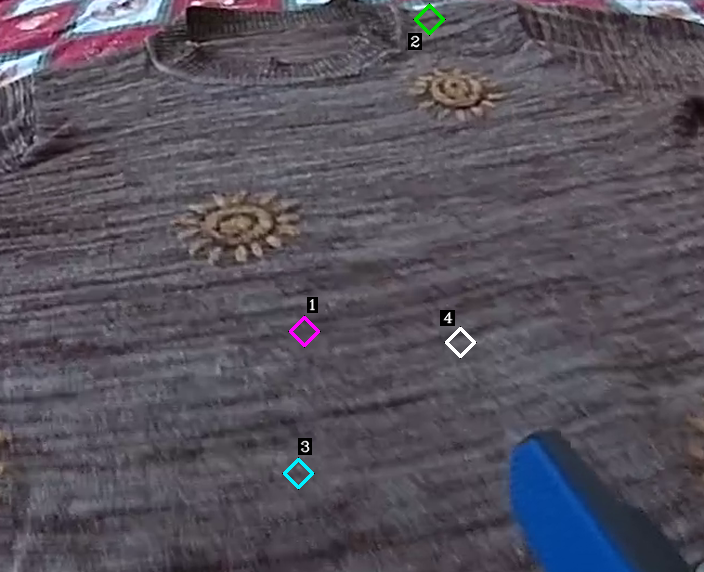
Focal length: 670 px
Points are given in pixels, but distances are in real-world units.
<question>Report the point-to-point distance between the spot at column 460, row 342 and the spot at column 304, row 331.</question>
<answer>0.058 meters</answer>
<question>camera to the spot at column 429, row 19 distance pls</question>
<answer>0.444 meters</answer>
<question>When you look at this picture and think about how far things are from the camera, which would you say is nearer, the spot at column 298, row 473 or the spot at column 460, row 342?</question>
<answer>the spot at column 298, row 473</answer>
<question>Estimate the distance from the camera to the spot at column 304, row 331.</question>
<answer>0.246 meters</answer>
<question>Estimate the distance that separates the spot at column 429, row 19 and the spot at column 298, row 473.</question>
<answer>0.353 meters</answer>
